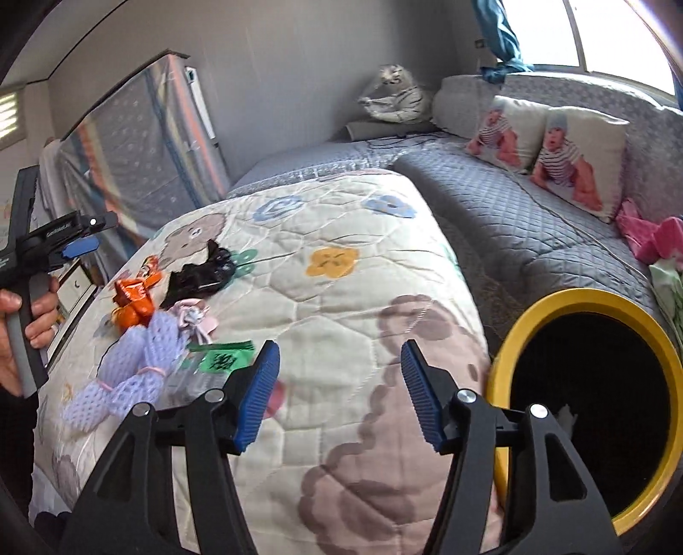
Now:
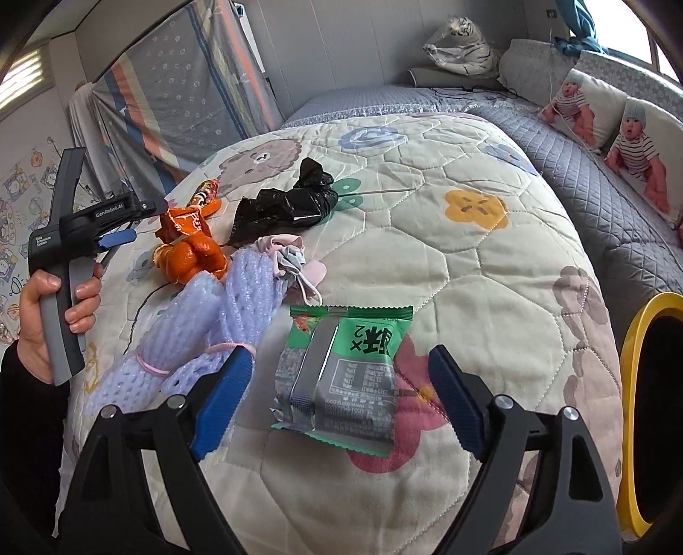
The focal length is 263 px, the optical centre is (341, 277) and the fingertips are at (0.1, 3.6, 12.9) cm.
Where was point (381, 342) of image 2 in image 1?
[225, 362]
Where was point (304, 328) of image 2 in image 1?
[190, 358]
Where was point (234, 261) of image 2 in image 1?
[152, 316]
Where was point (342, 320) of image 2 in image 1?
[210, 351]
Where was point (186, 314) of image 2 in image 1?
[125, 349]
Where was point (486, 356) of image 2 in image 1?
[300, 373]
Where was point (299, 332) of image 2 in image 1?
[187, 360]
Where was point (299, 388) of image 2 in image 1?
[178, 390]
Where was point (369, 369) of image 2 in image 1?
[217, 378]
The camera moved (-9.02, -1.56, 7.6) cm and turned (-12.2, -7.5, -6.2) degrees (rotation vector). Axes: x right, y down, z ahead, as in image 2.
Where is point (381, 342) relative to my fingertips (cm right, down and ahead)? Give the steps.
In image 1: (225, 362)
Lens distortion: too large to triangulate
Depth by eye ≈ 12.8 cm
Right of the camera = (x − centre x) × depth ÷ focal length = (381 − 341) × 12.8 ÷ 263 = 1.9 cm
Down from the camera = (y − centre y) × depth ÷ focal length = (342 − 277) × 12.8 ÷ 263 = 3.2 cm
From the fingertips = (right, down, depth) − fingertips = (1.9, 3.2, 12.8) − (0.1, 3.6, 12.9) = (1.8, -0.4, -0.1) cm
Would closing now pinch that exact spot? yes
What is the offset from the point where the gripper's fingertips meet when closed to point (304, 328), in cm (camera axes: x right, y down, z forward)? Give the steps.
In image 1: (190, 358)
Lens distortion: too large to triangulate
Depth by eye ≈ 14.6 cm
Right of the camera = (x − centre x) × depth ÷ focal length = (304 − 341) × 14.6 ÷ 263 = -2.1 cm
Down from the camera = (y − centre y) × depth ÷ focal length = (328 − 277) × 14.6 ÷ 263 = 2.8 cm
From the fingertips = (right, down, depth) − fingertips = (-2.1, 2.8, 14.6) − (0.1, 3.6, 12.9) = (-2.2, -0.8, 1.7) cm
Would closing now pinch that exact spot? no
